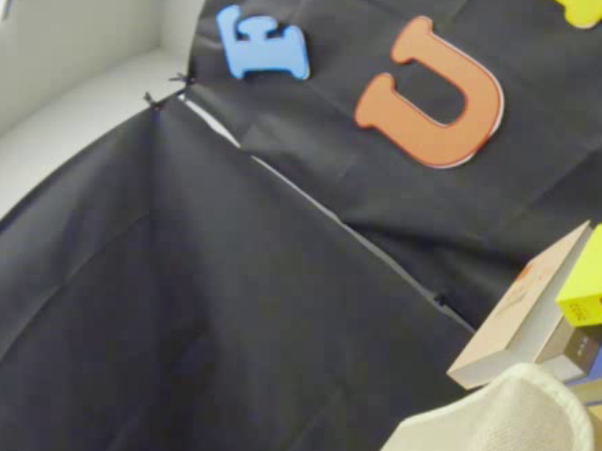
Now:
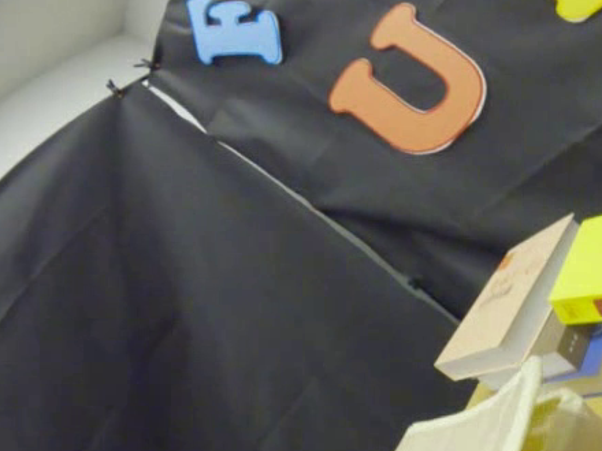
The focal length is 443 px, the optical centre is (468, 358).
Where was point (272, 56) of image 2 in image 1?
[300, 71]
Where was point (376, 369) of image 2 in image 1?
[399, 383]
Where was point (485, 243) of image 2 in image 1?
[507, 257]
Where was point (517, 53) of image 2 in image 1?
[531, 63]
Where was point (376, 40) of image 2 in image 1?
[397, 53]
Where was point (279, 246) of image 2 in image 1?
[308, 259]
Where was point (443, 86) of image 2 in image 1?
[462, 99]
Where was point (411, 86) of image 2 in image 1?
[431, 99]
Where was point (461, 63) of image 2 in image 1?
[478, 74]
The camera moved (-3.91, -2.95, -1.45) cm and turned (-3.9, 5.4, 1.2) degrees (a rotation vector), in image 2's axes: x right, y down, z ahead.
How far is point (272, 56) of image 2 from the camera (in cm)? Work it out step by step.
Same point in image 1: (300, 71)
Lens distortion: too large to triangulate
Estimated depth: about 69.3 cm
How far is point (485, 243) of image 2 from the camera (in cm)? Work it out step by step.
Same point in image 1: (507, 257)
Lens distortion: too large to triangulate
Estimated depth: about 90.6 cm
